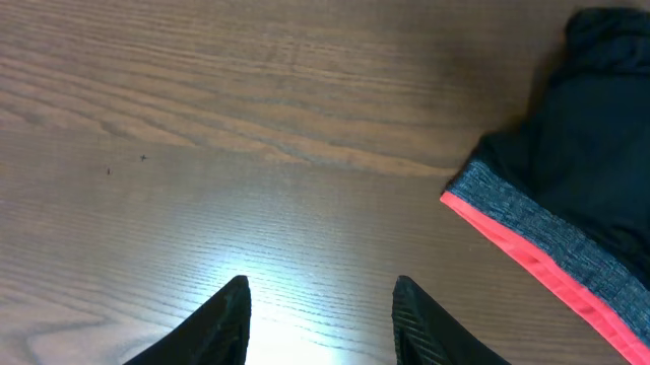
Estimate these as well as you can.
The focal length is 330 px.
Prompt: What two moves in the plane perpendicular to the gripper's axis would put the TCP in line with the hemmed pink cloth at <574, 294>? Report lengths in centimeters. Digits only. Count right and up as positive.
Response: (21.9, -13.7)

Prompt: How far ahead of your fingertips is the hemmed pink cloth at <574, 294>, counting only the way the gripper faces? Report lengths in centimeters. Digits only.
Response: 14.7

